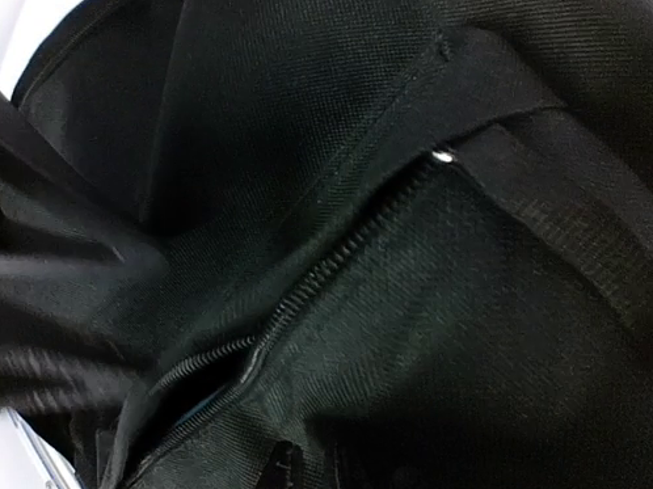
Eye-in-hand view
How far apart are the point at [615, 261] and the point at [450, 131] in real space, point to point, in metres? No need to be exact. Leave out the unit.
0.04
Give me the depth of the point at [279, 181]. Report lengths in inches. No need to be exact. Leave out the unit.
5
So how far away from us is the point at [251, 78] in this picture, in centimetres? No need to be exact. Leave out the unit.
13
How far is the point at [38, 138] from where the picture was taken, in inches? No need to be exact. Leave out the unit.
4
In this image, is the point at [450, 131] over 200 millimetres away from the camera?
No
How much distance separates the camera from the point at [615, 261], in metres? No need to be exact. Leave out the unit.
0.07
